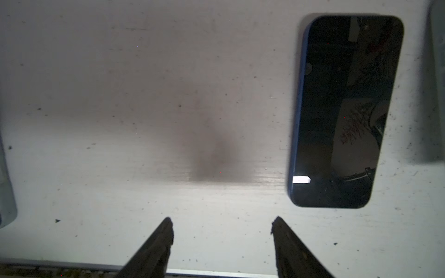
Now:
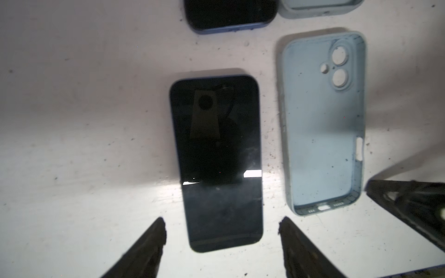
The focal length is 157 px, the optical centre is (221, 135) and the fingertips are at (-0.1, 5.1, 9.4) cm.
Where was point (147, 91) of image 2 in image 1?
[280, 29]
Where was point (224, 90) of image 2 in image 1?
[365, 31]
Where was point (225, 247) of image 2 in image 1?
[324, 206]
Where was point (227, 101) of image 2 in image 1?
[365, 45]
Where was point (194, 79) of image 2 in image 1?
[336, 15]
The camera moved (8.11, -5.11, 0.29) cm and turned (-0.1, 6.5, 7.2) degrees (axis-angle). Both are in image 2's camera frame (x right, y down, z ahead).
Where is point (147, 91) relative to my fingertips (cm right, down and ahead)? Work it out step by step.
Match in image 1: (280, 29)
Lens distortion: small
With the camera's turn undone = (280, 29) rotated by (0.1, -6.5, -7.2) degrees = (247, 27)
Disparity in x = 247 − 147 = 100 px
Pixels from centre = 247 − 221 = 26 px
Depth = (focal length × move right − pixels from centre × move ahead) / disparity = (157 × 8.11 − 26 × 0.29) / 100 = (1273.27 − 7.54) / 100 = 1265.73 / 100 = 12.7 cm
Right of the camera ≈ -5.9 cm
Down from the camera ≈ -3.3 cm
From the fingertips = (right, down, depth) − fingertips = (-5.9, -3.3, 12.7) − (-0.1, 5.1, 9.4) = (-5.8, -8.4, 3.3) cm
Between the fingers? no
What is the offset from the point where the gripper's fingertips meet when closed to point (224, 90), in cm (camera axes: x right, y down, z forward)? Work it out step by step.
Match in image 1: (365, 31)
Lens distortion: small
With the camera's turn undone = (365, 31) rotated by (0.1, -6.5, -7.2) degrees = (323, 25)
Disparity in x = 323 − 224 = 99 px
Pixels from centre = 323 − 221 = 102 px
Depth = (focal length × move right − pixels from centre × move ahead) / disparity = (157 × 8.11 − 102 × 0.29) / 99 = (1273.27 − 29.58) / 99 = 1243.69 / 99 = 12.6 cm
Right of the camera ≈ 0.2 cm
Down from the camera ≈ -3.3 cm
From the fingertips = (right, down, depth) − fingertips = (0.2, -3.3, 12.6) − (-0.1, 5.1, 9.4) = (0.3, -8.4, 3.2) cm
Between the fingers? no
